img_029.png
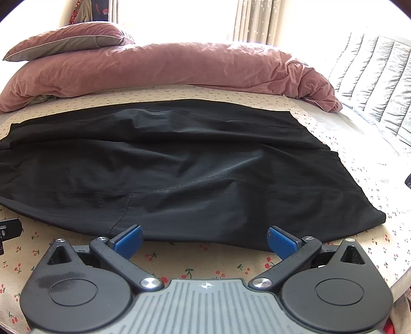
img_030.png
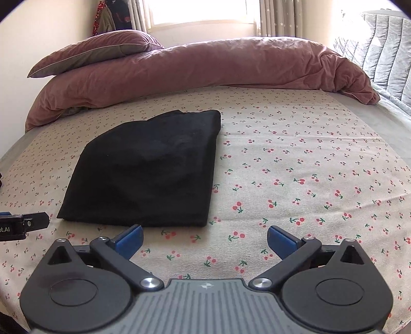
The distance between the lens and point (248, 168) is thirty centimetres.
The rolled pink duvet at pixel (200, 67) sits fifty-eight centimetres from the camera.
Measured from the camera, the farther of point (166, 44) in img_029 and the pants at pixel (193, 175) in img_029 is point (166, 44) in img_029.
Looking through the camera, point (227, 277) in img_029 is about eighteen centimetres away.
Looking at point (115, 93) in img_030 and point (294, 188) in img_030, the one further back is point (115, 93) in img_030.
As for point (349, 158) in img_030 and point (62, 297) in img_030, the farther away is point (349, 158) in img_030.
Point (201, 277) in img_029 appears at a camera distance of seventeen centimetres.
